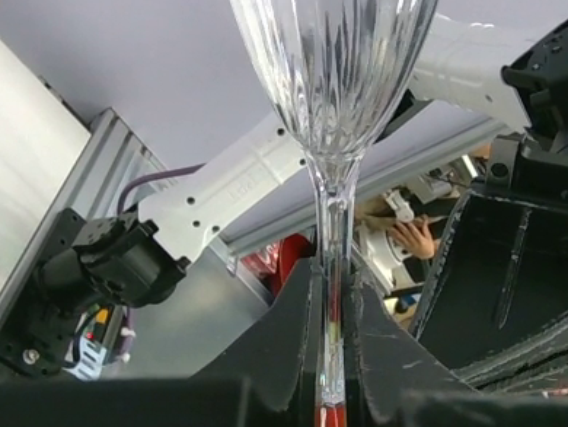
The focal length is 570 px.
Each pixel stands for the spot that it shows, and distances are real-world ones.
1. need distance point column 144, row 35 to point column 91, row 13
Reply in plain English.
roughly 2.7 in
2. Guess how far point column 169, row 70 is from the lens. Reply in plain English.
Point column 169, row 70 sits about 30.8 in away.
3. How much distance separates the camera from point column 408, row 143? Reply in plain English.
Close to 33.4 in.
4. I need the actual distance from point column 169, row 70 to point column 208, row 126, not the on-screen one. Reply in plain English.
That's roughly 3.9 in.
5. how about point column 334, row 127, is it farther than 2 in from the camera
Yes
6. how far away is point column 208, row 126 from the camera in this shot
Reply in plain English.
Roughly 33.0 in from the viewpoint.
7. does the camera sit more than 60 in from point column 105, row 16
No
